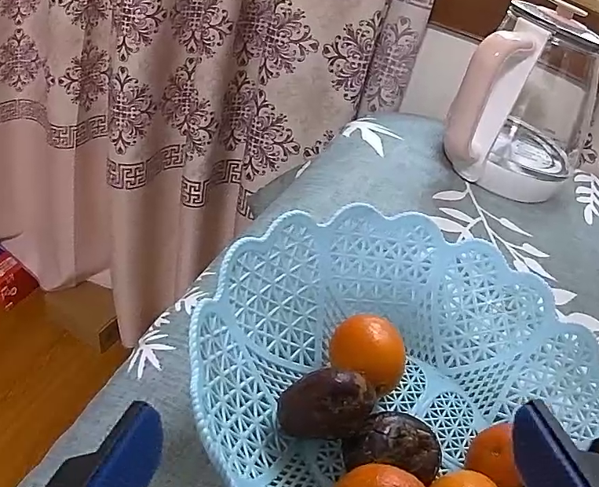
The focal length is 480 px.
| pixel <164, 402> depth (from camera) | 21 centimetres |
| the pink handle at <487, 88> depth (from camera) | 38 centimetres |
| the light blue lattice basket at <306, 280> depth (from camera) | 25 centimetres |
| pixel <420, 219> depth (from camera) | 27 centimetres |
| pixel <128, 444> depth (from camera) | 9 centimetres |
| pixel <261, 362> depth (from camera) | 21 centimetres |
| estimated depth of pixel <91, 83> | 86 centimetres |
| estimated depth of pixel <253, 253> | 22 centimetres |
